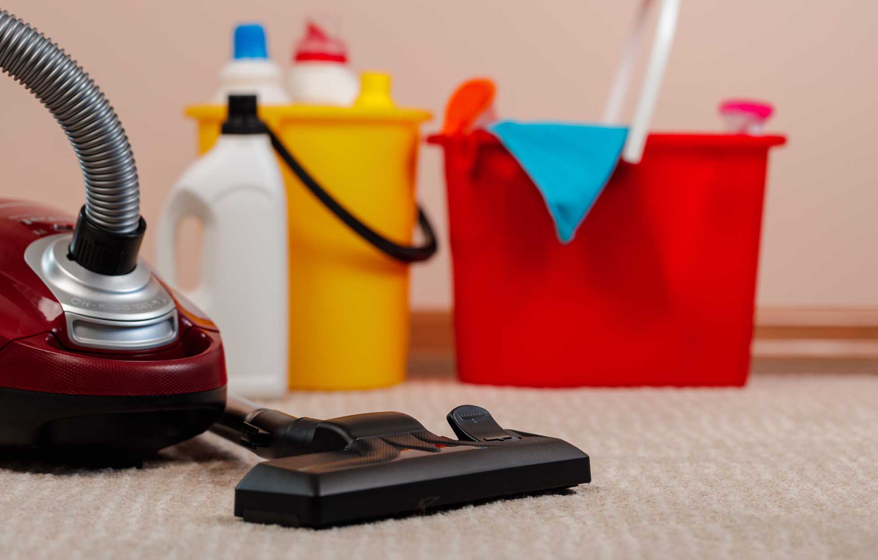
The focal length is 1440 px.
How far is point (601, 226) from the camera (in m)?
1.522
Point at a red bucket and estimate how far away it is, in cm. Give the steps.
Pixel: (611, 270)
Opposite edges: (456, 284), (756, 249)
Apparent size = √((756 - 456)² + (284 - 249)²) = 302 px
Actual size ≈ 32.2 cm
Distance from the camera = focal length × actual size / apparent size = 1440 × 32.2 / 302 = 153.5 cm
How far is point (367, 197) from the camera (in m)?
1.519
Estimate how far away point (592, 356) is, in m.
1.538
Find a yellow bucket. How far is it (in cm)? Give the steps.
Pixel: (335, 253)
Opposite edges: (354, 388), (364, 75)
Apparent size = √((364 - 354)² + (388 - 75)²) = 313 px
Actual size ≈ 33.1 cm
Distance from the camera = focal length × actual size / apparent size = 1440 × 33.1 / 313 = 152.3 cm
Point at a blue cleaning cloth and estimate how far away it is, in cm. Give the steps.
Pixel: (564, 164)
Opposite edges: (501, 120), (600, 192)
Apparent size = √((600 - 501)² + (192 - 120)²) = 122 px
Actual size ≈ 12.4 cm
Distance from the camera = focal length × actual size / apparent size = 1440 × 12.4 / 122 = 146.4 cm
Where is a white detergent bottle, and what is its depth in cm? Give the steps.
Pixel: (237, 249)
Opposite edges: (229, 98), (255, 396)
Apparent size = √((255 - 229)² + (396 - 98)²) = 299 px
Actual size ≈ 29.6 cm
Distance from the camera = focal length × actual size / apparent size = 1440 × 29.6 / 299 = 142.6 cm
